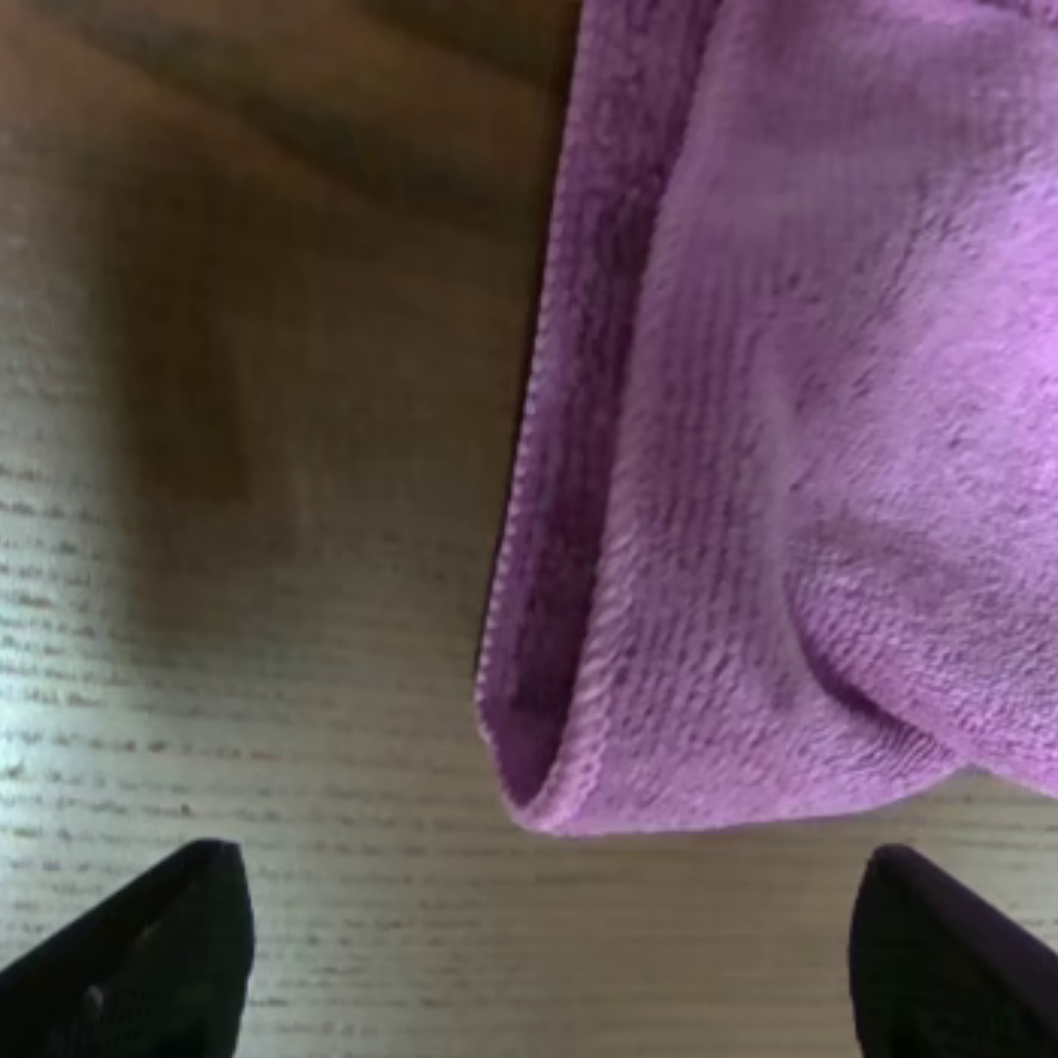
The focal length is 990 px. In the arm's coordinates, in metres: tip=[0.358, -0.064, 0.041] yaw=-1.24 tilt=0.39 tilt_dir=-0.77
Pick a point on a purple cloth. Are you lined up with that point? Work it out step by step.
Purple cloth: pixel (1008, 457)
Going straight down, the gripper lands at: (410, 681)
Gap right in the picture ≈ 0.084 m
Gap up in the picture ≈ 0.032 m
Picture right, in the arm's axes = (cos(yaw), sin(yaw)) = (cos(-1.24), sin(-1.24)) = (0.325, -0.946)
Picture up, in the arm's axes = (-sin(yaw), cos(yaw)) = (0.946, 0.325)
Move = gap right × picture right + gap up × picture up = 0.084 × (0.325, -0.946) + 0.032 × (0.946, 0.325) = (0.058, -0.069) m
New position = tip + move = (0.358, -0.064) + (0.058, -0.069) = (0.416, -0.133) m
Distance to move = √(0.058² + (-0.069)²) = 0.090 m
Lined up (within 0.02 m)? 0.090 ≥ 0.02, so no
